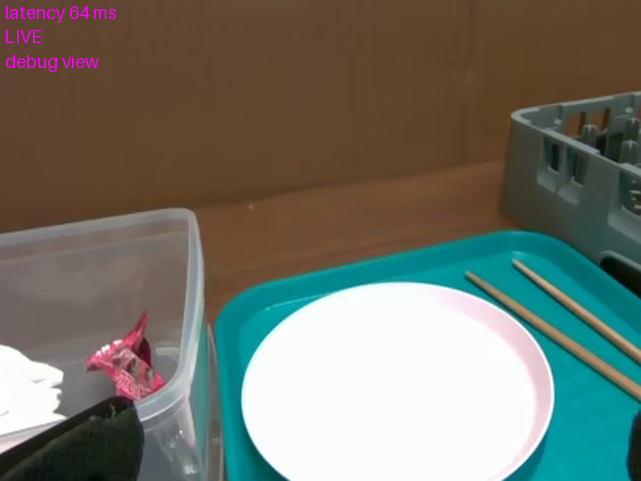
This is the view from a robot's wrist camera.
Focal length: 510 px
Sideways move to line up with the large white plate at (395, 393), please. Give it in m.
0.005 m to the right
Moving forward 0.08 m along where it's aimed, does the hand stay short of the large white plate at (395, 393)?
yes
